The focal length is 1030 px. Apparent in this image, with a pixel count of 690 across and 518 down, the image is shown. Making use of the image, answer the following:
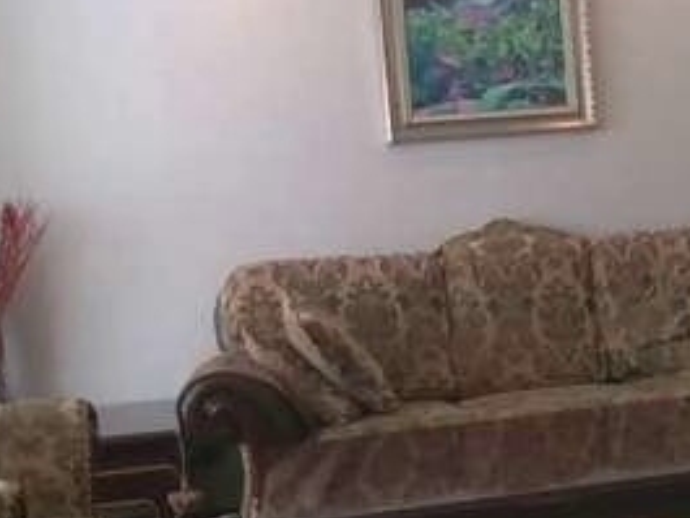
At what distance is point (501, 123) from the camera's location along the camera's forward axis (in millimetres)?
3797

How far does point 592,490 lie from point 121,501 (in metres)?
1.397

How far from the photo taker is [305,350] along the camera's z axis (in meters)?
2.950

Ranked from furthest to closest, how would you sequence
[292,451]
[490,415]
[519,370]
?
[519,370] > [490,415] > [292,451]

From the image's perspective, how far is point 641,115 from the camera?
3.835m

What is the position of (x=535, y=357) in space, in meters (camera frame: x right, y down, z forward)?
(0.648, 0.337, 3.442)

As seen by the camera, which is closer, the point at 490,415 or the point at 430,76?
the point at 490,415

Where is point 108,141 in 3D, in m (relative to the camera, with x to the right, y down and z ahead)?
(-0.827, -0.410, 3.711)

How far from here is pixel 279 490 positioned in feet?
6.282

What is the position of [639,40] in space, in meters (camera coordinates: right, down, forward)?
(1.118, -0.829, 3.843)

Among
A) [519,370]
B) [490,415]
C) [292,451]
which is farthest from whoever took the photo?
[519,370]

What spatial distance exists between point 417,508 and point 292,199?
2208 millimetres

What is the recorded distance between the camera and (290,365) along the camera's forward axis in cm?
297.3

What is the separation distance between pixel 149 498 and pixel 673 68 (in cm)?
247.4

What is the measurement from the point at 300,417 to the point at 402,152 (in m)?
1.267

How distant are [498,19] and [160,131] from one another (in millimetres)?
1298

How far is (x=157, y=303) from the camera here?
3707mm

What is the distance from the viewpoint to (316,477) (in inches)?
79.59

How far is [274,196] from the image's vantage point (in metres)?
3.745

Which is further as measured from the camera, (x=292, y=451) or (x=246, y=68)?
(x=246, y=68)

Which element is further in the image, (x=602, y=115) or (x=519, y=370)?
(x=602, y=115)

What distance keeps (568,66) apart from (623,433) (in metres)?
2.069

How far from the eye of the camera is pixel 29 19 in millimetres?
3705
